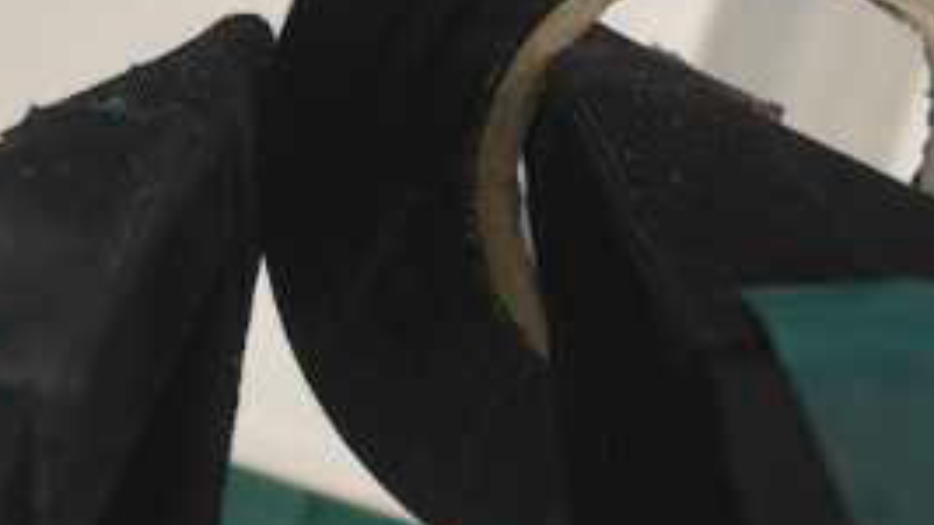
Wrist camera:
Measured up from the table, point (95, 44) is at 0.0 centimeters.
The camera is 41.4 centimeters above the table.
